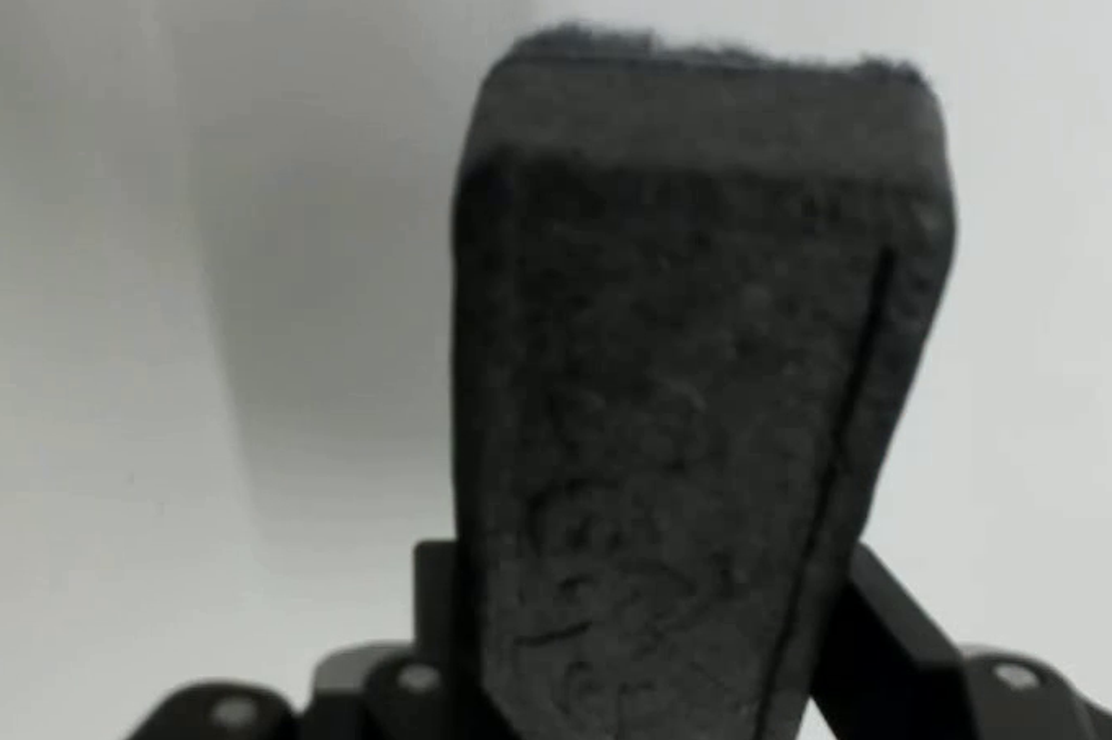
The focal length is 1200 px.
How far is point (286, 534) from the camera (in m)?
0.296
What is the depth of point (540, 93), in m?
0.129
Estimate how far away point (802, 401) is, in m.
0.133
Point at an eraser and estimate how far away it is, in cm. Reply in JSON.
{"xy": [695, 383], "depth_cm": 13.3}
